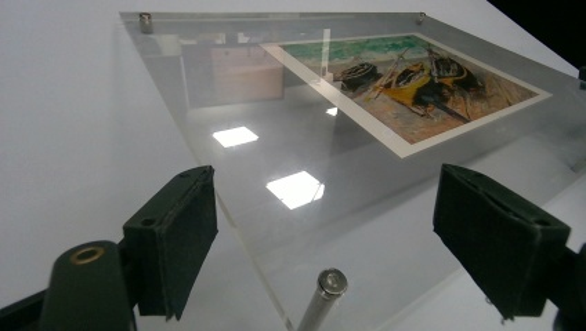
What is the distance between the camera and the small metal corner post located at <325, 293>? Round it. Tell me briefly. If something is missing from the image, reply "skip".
Approximately 7cm.

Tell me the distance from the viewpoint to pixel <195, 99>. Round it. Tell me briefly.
Depth: 19cm.

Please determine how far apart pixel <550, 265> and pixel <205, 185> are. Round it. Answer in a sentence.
I get 9cm.

